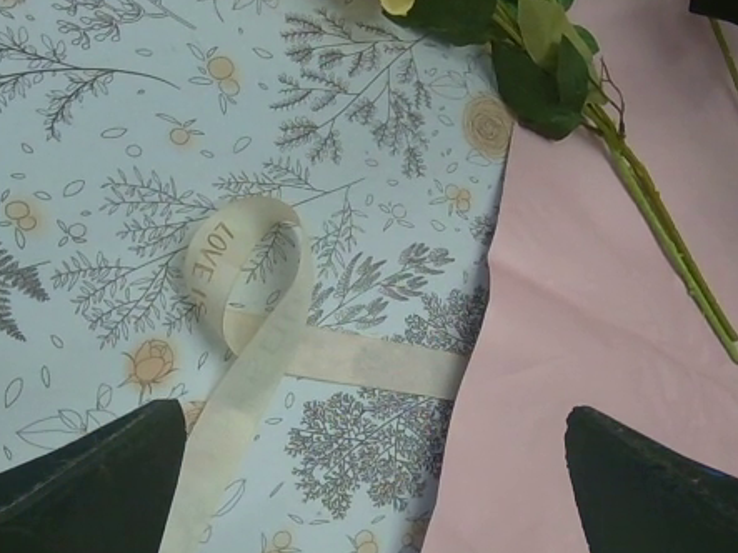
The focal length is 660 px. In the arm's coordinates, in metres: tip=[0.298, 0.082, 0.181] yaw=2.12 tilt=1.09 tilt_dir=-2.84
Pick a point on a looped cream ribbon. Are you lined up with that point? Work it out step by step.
Looped cream ribbon: at (275, 343)
Spot straight below the gripper: (224, 430)
Error right in the picture ≈ 0.020 m
Error up in the picture ≈ 0.040 m
Picture right, in the arm's axes = (cos(yaw), sin(yaw)) = (cos(2.12), sin(2.12)) = (-0.522, 0.853)
Picture up, in the arm's axes = (-sin(yaw), cos(yaw)) = (-0.853, -0.522)
Move = error right × picture right + error up × picture up = 0.020 × (-0.522, 0.853) + 0.040 × (-0.853, -0.522) = (-0.045, -0.004) m
Target = tip + move = (0.298, 0.082) + (-0.045, -0.004) = (0.253, 0.078) m
Distance to move = √((-0.045)² + (-0.004)²) = 0.045 m
Lined up (within 0.02 m)? 0.045 ≥ 0.02, so no
